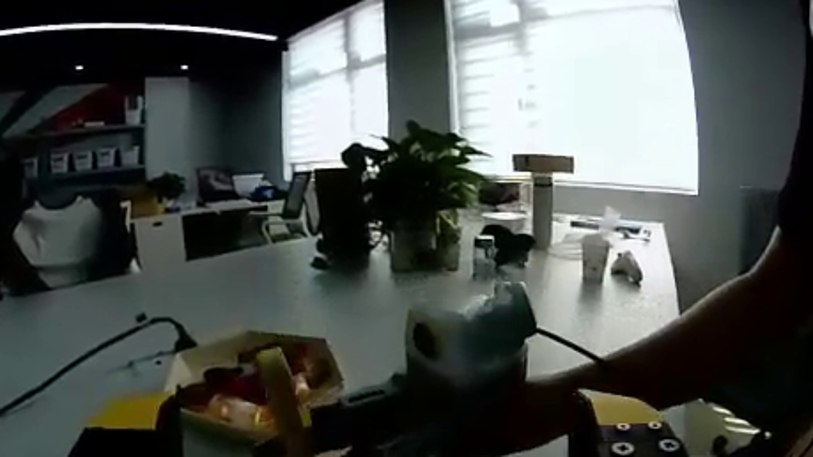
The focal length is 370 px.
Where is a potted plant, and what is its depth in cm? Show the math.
Position in the image: (420, 181)
Edge pixels: (404, 137), (458, 257)
Apparent size = √((458 − 404)² + (257 − 137)²) = 132 px
True size ≈ 34.1 cm
Depth = focal length × true size / apparent size = 370 × 34.1 / 132 = 95.6 cm
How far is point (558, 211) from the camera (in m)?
2.19
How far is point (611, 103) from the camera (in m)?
1.82
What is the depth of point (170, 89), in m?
4.23
